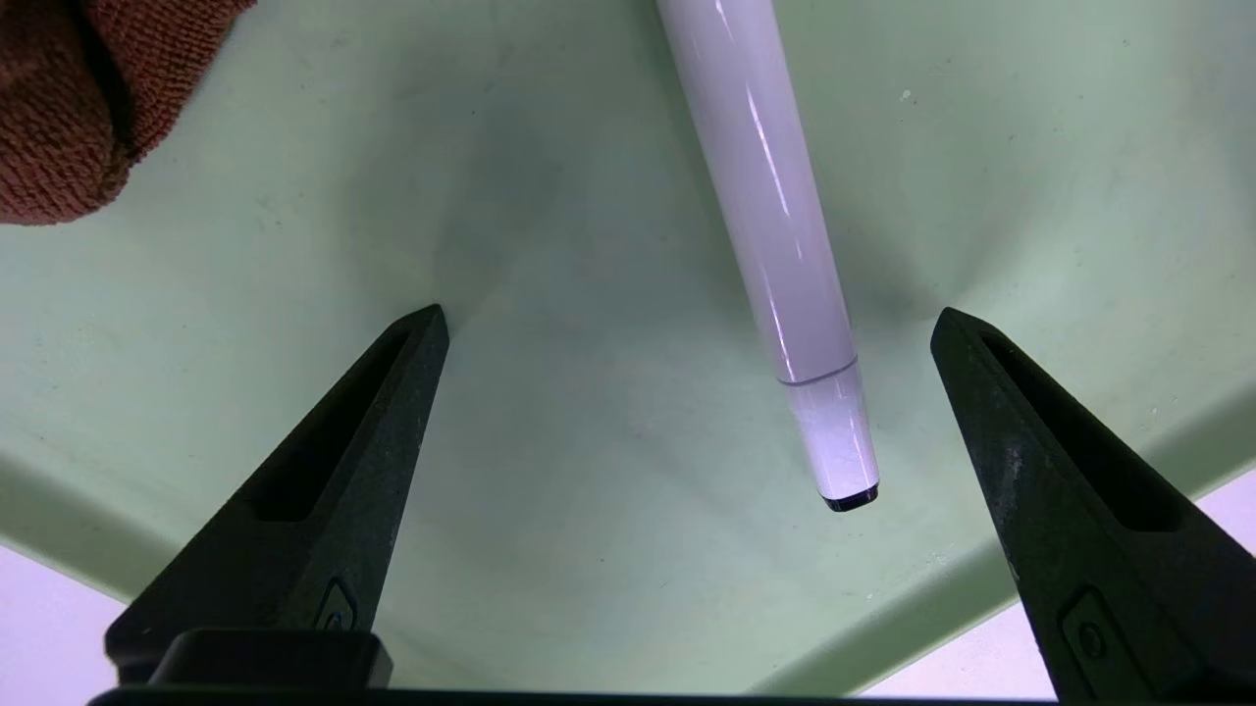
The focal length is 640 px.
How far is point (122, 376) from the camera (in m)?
0.12
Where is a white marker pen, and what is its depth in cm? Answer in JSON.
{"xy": [721, 30], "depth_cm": 8.6}
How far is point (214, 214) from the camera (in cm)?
10.8
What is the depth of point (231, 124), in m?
0.10
